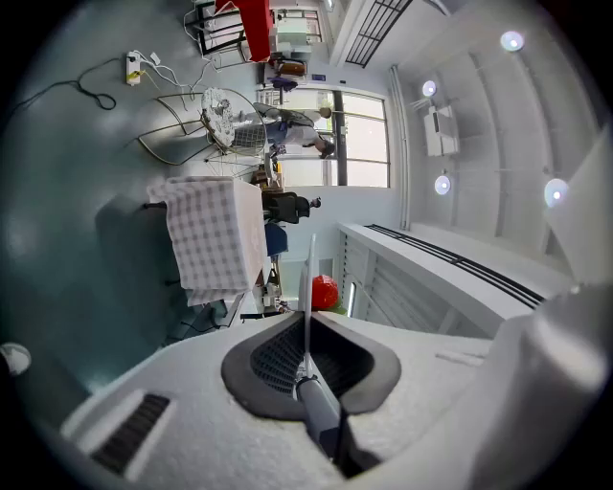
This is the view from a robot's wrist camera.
Operator: What's the distance to pixel <415, 146> from the camera position (centimeters)? Just the number.
Robot: 371
Operator: In this picture, how far from the camera is pixel <419, 161> (centimeters)? Just the number.
Robot: 386
Operator: Guess how far pixel <323, 233> is from the lens. [centimeters] Just the number.
Robot: 472
Operator: Say the depth of pixel <177, 293>. [centimeters] Just the number.
Robot: 79
Operator: Is the camera closer to pixel <355, 247> than to pixel <244, 241>?
Robot: no
Operator: Find the distance between pixel <368, 239> and the camera. [centimeters] Just the number.
Robot: 271
